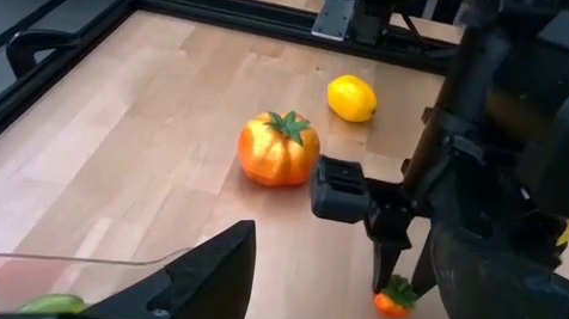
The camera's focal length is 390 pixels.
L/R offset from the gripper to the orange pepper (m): 0.05 left
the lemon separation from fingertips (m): 0.36
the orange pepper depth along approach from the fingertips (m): 0.25
